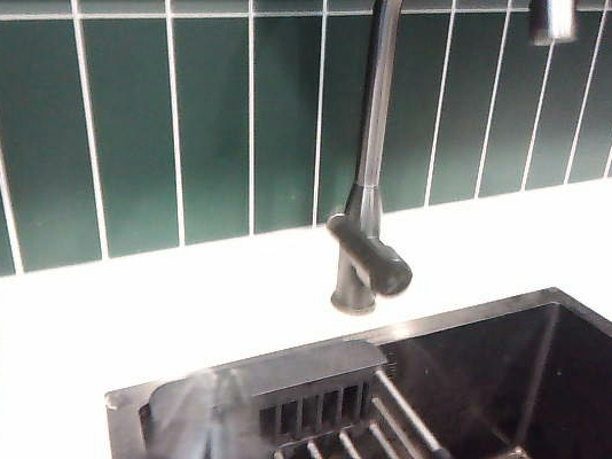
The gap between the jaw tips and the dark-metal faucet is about 14.9 inches.
